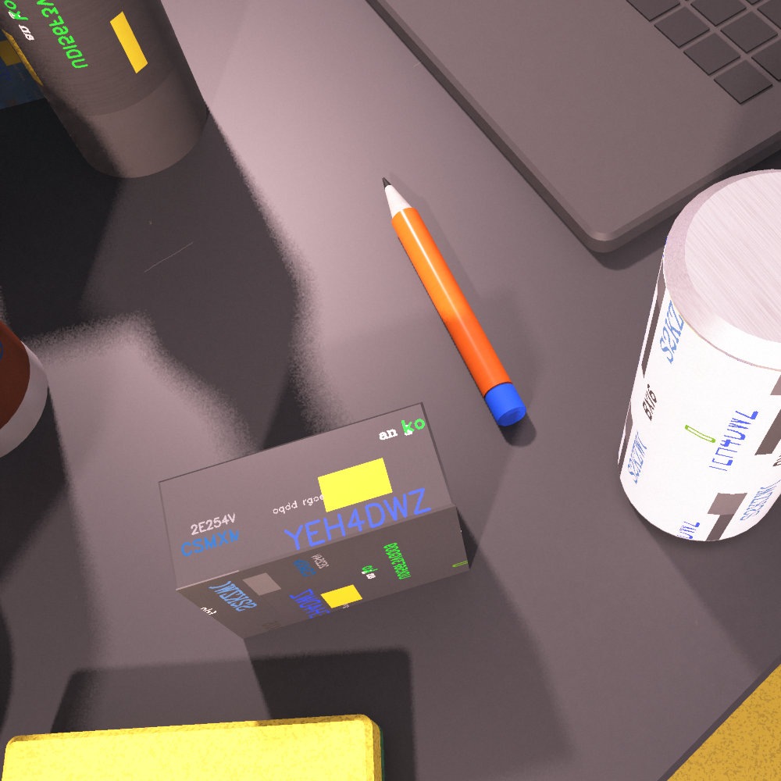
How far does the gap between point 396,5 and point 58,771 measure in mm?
335

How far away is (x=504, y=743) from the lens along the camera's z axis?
0.984ft

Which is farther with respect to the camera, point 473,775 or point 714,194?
point 473,775

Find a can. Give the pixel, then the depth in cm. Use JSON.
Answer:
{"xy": [711, 369], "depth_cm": 21.6}

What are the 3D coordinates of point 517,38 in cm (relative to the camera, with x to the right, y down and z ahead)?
(5.4, -15.1, 40.9)

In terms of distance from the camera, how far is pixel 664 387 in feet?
0.797

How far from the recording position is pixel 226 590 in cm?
27.5

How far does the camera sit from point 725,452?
0.247 m

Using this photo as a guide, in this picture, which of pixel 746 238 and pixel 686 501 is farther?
pixel 686 501

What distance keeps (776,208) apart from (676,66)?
7.90 inches

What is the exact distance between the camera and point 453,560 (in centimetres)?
30.9

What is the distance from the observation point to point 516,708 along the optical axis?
0.304 metres

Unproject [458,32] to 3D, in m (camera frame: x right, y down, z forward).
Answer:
(0.029, -0.156, 0.415)

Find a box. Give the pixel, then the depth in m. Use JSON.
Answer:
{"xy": [314, 524], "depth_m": 0.266}

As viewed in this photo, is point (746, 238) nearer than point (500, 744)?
Yes

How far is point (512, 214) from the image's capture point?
385 mm

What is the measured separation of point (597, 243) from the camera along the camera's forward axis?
365 millimetres

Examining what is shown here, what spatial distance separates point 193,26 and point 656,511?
31.5cm

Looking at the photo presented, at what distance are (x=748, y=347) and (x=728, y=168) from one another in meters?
0.190
